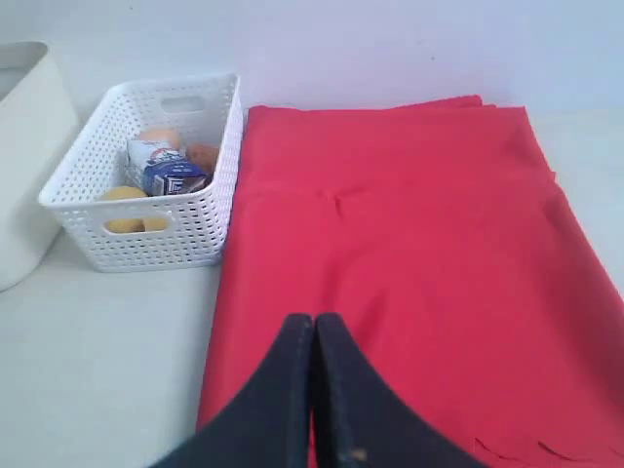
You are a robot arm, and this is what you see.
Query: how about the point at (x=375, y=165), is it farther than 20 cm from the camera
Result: yes
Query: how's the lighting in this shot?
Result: it's bright and fairly even, with a slightly washed-out look.
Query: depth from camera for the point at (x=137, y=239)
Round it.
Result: approximately 41 cm
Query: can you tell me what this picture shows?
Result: a red cloth is spread out on a pale surface next to a white plastic basket holding a few items, with dark gripper fingers poking in from the bottom.
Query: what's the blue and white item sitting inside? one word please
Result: basket
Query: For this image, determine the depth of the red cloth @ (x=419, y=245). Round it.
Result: approximately 41 cm
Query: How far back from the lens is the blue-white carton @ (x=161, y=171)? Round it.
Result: approximately 45 cm
